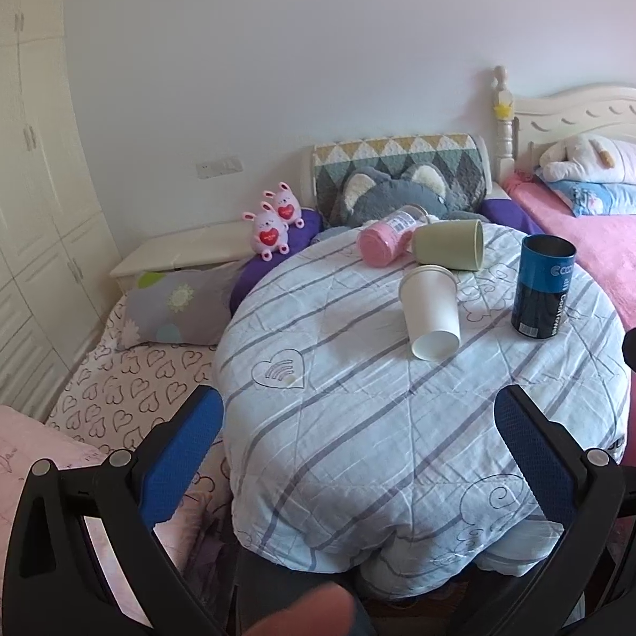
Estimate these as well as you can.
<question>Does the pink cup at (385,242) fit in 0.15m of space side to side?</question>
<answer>Yes</answer>
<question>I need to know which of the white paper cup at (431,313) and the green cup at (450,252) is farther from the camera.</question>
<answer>The green cup</answer>
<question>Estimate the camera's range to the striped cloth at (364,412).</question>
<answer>Approximately 0.308m</answer>
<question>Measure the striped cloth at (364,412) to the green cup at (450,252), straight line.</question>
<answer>Approximately 0.276m</answer>
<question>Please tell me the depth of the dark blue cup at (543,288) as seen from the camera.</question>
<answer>Approximately 0.313m</answer>
